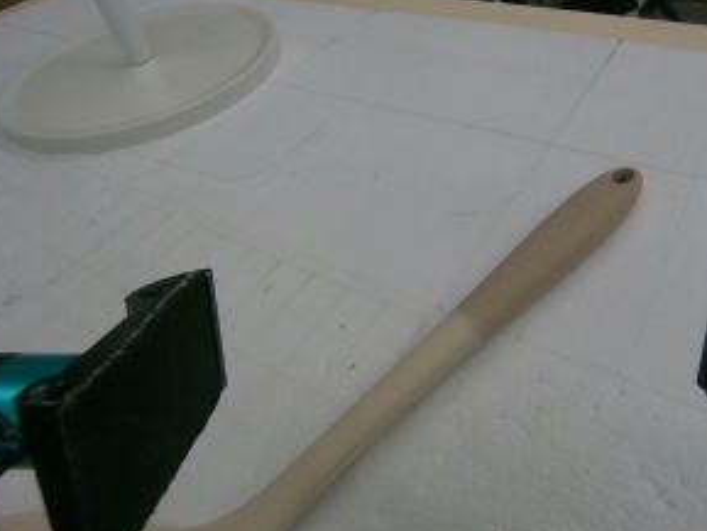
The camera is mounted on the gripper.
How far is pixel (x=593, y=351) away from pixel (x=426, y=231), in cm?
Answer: 8.9cm
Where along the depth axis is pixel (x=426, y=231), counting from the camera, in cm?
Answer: 23.5cm
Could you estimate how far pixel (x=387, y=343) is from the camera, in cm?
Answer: 19.7cm
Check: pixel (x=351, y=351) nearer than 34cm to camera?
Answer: Yep
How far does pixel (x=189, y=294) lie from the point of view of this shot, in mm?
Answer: 88mm
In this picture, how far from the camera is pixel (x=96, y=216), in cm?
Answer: 29.6cm
